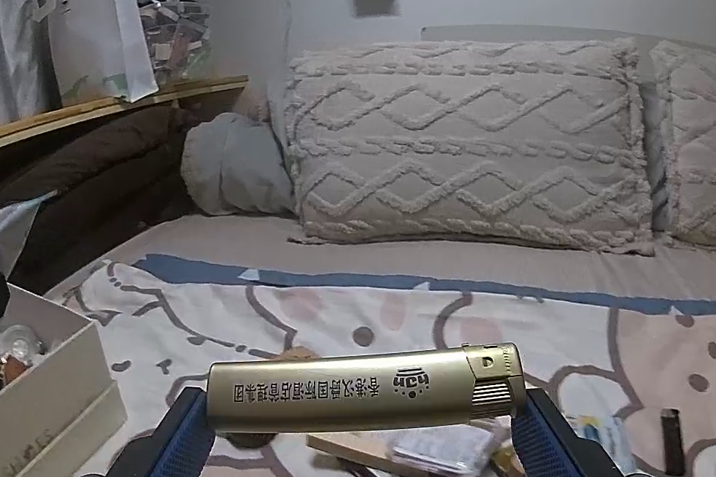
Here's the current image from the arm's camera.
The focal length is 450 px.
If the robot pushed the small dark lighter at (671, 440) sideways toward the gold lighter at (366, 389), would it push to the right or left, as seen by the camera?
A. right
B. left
B
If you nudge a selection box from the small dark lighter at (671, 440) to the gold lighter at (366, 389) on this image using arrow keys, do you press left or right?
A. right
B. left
B
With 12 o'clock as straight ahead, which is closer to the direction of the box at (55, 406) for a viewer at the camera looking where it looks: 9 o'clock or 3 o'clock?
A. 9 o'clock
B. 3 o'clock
A
